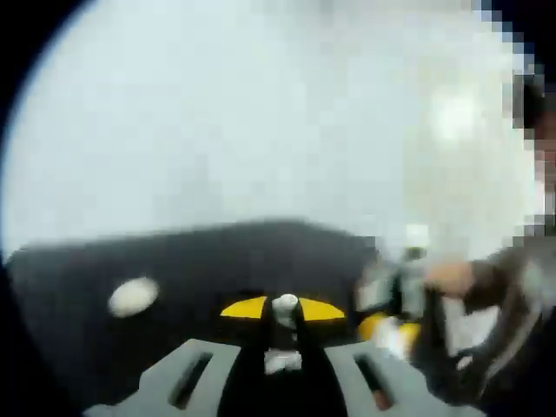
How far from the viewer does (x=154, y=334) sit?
5.46 inches

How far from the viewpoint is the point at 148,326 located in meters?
0.147

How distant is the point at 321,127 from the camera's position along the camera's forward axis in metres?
0.645

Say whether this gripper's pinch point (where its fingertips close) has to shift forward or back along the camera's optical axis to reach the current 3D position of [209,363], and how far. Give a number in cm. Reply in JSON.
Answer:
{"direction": "back", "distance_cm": 8.1}

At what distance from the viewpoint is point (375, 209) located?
2.080ft

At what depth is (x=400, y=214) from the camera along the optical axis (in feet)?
1.941

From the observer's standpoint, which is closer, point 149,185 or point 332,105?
point 149,185

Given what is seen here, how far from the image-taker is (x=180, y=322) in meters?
0.175

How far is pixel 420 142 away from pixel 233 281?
74.1 centimetres

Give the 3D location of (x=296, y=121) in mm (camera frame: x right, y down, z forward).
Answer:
(48, -357, 651)

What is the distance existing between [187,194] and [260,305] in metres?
0.516

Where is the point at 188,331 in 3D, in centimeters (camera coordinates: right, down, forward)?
(-11.4, 14.0, 16.4)

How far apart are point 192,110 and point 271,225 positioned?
519 mm

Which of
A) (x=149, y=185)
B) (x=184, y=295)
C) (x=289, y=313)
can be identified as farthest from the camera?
(x=149, y=185)

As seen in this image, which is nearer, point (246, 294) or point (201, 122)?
point (246, 294)

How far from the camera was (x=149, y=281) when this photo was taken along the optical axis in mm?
247

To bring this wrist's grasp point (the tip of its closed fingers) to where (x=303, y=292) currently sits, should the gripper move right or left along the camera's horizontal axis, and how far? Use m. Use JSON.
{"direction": "right", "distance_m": 0.035}

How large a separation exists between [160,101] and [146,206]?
0.310 m

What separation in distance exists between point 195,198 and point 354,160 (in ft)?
1.881

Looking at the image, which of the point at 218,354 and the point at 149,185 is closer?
the point at 218,354

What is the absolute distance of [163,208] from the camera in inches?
18.15

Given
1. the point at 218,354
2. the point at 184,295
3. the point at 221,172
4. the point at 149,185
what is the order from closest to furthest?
the point at 218,354 → the point at 184,295 → the point at 149,185 → the point at 221,172

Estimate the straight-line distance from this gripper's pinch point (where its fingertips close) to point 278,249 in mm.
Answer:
401

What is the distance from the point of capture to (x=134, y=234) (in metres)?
0.392

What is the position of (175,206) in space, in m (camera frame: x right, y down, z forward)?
(-0.331, -0.022, 0.488)

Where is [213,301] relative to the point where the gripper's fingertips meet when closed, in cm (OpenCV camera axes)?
(-10.3, 8.0, 11.4)

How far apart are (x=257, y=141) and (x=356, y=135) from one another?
372 mm
